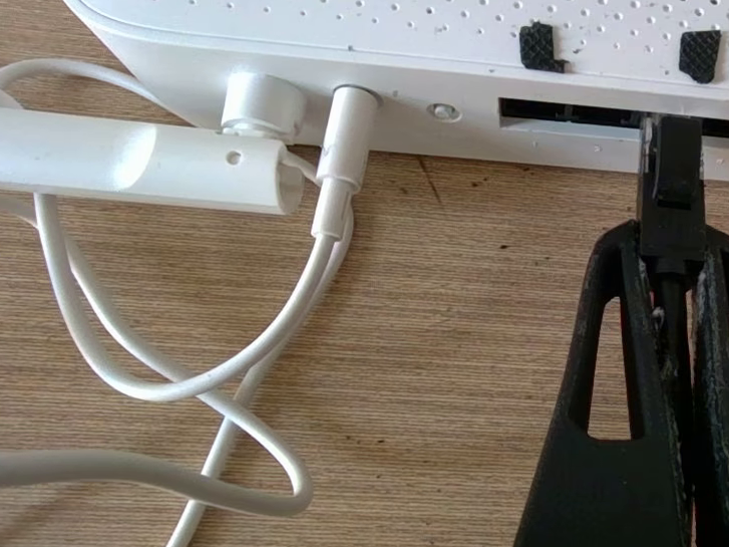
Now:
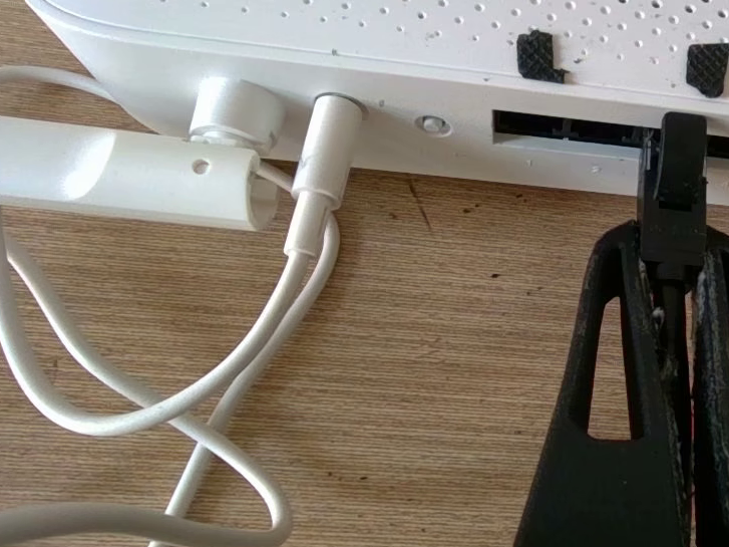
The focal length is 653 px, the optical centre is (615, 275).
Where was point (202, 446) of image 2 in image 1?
[228, 419]
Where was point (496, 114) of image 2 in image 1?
[502, 102]
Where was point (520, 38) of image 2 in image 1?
[523, 30]
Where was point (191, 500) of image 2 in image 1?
[221, 464]
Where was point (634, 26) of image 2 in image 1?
[630, 15]
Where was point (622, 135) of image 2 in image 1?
[621, 118]
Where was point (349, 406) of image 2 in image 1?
[368, 375]
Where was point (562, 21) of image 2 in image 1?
[561, 12]
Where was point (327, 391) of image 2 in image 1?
[348, 362]
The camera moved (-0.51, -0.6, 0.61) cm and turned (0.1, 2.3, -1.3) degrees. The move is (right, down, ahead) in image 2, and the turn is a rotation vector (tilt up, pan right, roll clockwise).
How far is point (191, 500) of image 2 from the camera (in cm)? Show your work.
In image 1: (221, 464)
Lens distortion: too large to triangulate
Depth by eye ≈ 11.8 cm
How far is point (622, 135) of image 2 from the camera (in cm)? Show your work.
In image 1: (621, 118)
Lens distortion: small
Corrected for the turn = (621, 118) rotated by (-0.1, -2.3, 1.3) degrees = (598, 119)
Disparity in x = 598 - 622 = -24 px
Pixels from centre = 598 - 615 = -17 px
Depth = (focal length × move right - pixels from centre × move ahead) / disparity = (653 × (-0.51) - (-17) × 0.61) / (-24) = (-333.03 - (-10.37)) / (-24) = -322.66 / (-24) = 13.4 cm
